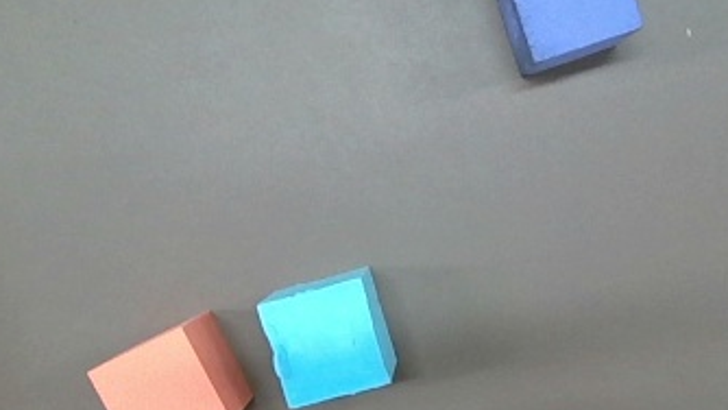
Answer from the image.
Prompt: How far should the jaws open to grab the sky-blue block at 328,330?
Response: 0.062 metres

Prompt: Checking: how far is the orange block at 177,389 from my camera right now?
Response: 0.458 metres

